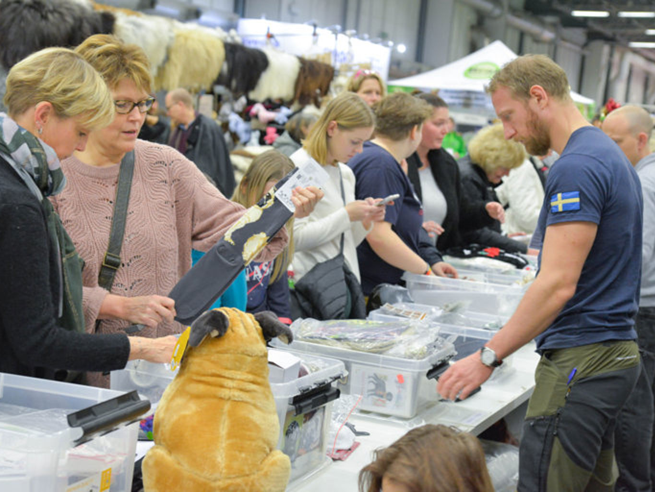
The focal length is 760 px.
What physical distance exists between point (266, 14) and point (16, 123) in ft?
27.3

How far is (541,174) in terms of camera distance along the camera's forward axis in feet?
16.9

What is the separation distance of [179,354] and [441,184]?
2589 millimetres

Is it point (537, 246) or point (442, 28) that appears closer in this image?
point (537, 246)

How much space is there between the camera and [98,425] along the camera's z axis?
1132 mm

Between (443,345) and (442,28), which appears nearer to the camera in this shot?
(443,345)

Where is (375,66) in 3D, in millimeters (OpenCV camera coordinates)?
(519, -1917, 8141)

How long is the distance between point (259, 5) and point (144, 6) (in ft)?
9.00

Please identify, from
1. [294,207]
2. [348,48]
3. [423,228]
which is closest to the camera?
[294,207]

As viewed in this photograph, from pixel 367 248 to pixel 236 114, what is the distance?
3.16 m

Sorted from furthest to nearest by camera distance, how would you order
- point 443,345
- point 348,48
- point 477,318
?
point 348,48, point 477,318, point 443,345

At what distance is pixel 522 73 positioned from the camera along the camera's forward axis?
1898mm

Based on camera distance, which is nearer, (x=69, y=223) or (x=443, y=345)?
(x=69, y=223)

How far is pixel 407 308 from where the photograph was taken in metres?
2.70

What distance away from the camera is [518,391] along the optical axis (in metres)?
2.38

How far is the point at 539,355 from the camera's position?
2.84 metres

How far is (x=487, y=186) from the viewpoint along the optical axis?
4119 millimetres

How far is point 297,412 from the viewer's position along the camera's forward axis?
1562mm

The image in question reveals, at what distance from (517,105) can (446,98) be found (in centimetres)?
628

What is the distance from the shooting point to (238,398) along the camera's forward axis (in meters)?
1.17

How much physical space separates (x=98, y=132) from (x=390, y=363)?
943mm

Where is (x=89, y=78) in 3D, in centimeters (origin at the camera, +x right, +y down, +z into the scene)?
(-46, -32, 147)

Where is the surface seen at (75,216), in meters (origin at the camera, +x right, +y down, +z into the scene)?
(-0.59, -0.07, 1.77)
